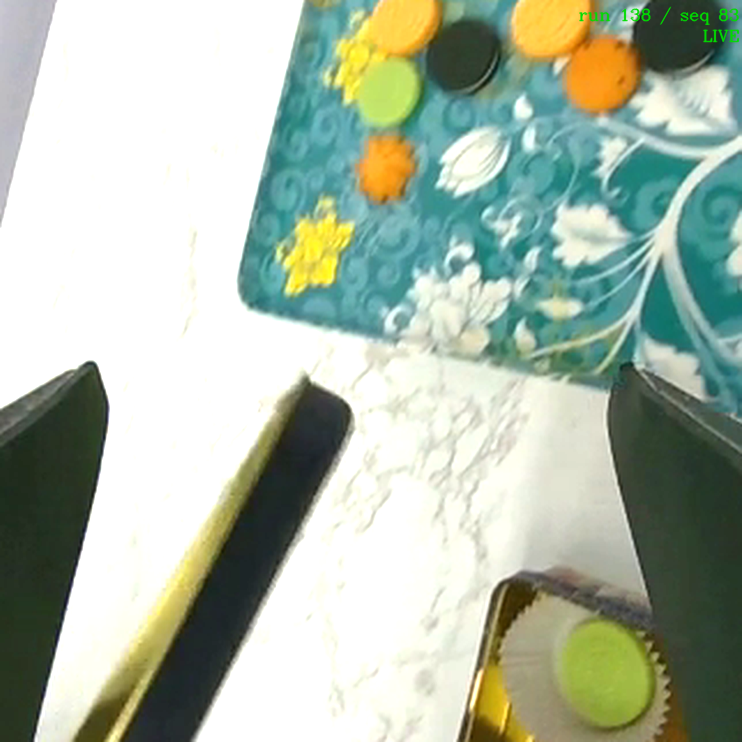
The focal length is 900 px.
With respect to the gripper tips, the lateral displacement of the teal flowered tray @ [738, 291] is seven inches right.
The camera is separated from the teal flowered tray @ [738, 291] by sixteen inches.
